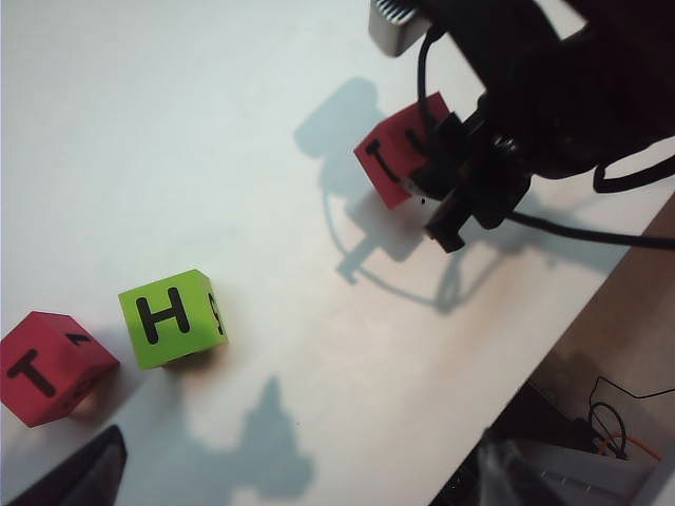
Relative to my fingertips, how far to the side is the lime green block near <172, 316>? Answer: 10.4 cm to the left
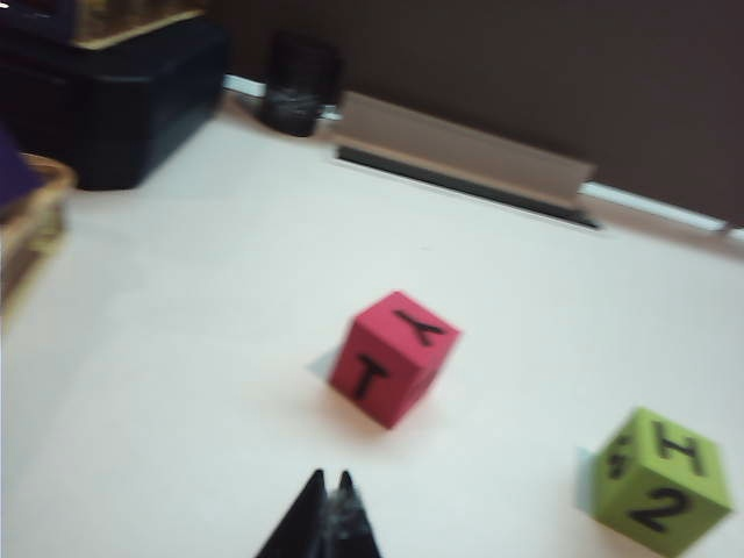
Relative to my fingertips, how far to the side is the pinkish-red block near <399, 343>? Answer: 1.7 cm to the right
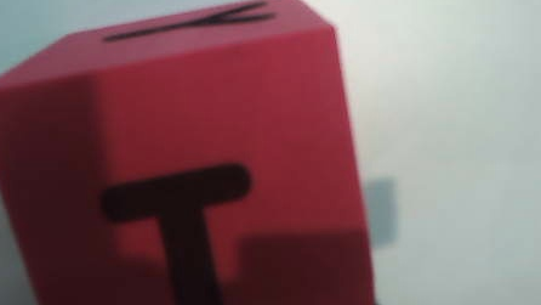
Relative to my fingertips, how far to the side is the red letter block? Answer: 0.4 cm to the left
